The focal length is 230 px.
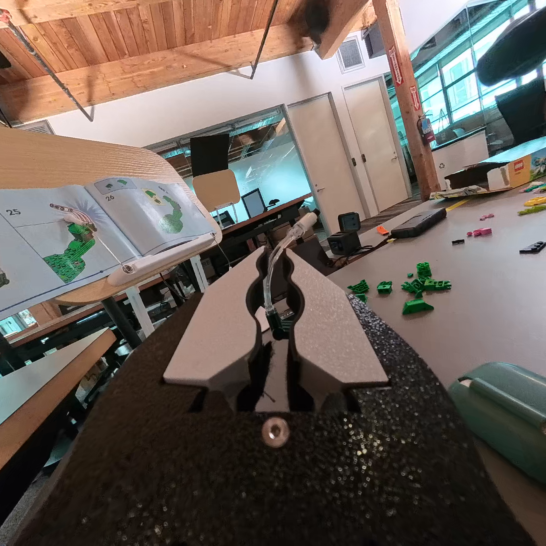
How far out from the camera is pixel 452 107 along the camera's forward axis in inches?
173.06

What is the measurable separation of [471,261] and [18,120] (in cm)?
458.4

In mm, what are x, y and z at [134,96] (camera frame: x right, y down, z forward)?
(-1930, -2460, 3189)

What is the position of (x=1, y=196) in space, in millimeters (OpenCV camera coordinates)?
(-277, -78, 233)

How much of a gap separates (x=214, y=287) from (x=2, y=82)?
4.636 meters

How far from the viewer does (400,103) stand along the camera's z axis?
3175 mm

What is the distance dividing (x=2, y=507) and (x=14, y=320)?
4.150 meters

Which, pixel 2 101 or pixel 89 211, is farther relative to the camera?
pixel 2 101

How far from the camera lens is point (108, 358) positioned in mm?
2013

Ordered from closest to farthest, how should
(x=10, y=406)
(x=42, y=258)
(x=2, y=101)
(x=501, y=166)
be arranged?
(x=42, y=258), (x=10, y=406), (x=501, y=166), (x=2, y=101)

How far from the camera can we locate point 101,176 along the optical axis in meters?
0.339

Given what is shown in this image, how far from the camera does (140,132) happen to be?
10.703 ft

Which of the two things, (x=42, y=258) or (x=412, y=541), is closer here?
(x=412, y=541)

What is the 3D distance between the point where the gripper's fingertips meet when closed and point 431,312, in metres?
0.202

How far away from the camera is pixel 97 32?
2.587m

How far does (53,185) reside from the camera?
0.916ft

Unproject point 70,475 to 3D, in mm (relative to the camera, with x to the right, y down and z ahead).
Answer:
(-41, 41, 47)

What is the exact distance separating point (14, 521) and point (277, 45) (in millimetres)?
5132

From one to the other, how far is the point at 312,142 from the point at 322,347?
187.63 inches

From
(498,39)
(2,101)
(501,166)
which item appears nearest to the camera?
(498,39)

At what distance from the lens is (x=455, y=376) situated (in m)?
0.169

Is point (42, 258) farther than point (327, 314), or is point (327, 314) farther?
point (42, 258)

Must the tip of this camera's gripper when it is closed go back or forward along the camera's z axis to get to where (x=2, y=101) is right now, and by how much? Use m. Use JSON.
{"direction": "forward", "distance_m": 2.576}

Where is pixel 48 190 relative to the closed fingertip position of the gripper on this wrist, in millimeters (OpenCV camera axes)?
(-266, -83, 119)

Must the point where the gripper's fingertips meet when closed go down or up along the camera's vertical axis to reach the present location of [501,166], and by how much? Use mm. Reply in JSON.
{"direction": "up", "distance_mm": 233}

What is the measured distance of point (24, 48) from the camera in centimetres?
244.7

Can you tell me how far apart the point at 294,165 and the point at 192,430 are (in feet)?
14.998
